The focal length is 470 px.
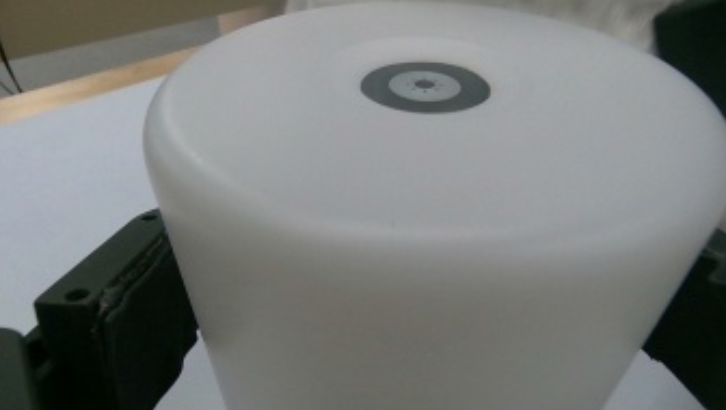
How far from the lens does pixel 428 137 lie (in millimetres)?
56

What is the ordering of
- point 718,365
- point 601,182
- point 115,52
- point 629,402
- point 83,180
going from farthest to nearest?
1. point 115,52
2. point 83,180
3. point 629,402
4. point 718,365
5. point 601,182

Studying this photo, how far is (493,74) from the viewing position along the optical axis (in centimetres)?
6.8

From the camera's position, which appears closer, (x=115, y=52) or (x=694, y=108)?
(x=694, y=108)

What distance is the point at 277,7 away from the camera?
186.7cm

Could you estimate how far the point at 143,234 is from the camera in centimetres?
7.8

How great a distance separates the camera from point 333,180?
0.05 m

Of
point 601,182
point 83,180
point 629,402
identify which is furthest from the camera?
point 83,180

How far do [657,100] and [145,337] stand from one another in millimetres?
80

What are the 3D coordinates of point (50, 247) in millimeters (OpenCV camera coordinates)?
(-154, 21, 227)

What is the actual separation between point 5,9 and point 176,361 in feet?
5.23

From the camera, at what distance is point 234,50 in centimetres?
7.3

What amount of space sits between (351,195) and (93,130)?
0.33 m

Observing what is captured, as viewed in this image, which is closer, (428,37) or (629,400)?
(428,37)

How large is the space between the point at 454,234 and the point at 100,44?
174.6 cm

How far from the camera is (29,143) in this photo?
0.30m

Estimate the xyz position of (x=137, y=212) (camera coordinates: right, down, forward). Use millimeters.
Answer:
(-122, 4, 251)

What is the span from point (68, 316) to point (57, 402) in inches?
0.53

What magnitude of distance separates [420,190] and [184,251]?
0.097ft

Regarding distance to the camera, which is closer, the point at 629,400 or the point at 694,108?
the point at 694,108

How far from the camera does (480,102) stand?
0.204 feet

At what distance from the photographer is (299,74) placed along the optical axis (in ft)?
0.22

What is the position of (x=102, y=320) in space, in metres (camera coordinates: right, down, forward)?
(-0.036, 0.016, 0.063)
